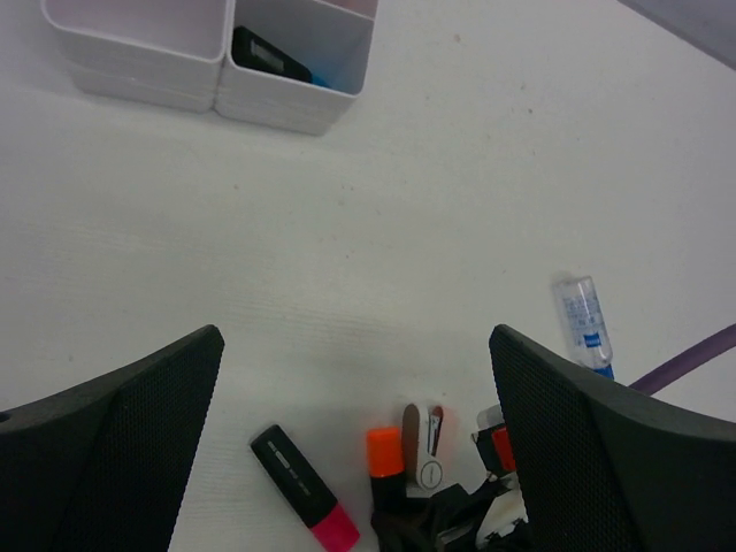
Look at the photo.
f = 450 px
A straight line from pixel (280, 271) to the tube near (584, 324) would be 29.7 cm long.
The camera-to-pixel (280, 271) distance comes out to 34.4 cm.
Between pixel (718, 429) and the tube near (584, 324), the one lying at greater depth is the tube near (584, 324).
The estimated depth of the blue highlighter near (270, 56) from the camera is 29.4 cm.
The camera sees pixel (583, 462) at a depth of 8.9 cm.
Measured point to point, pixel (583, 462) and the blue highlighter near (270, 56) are 29.7 cm apart.
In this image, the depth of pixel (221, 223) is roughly 33.2 cm.
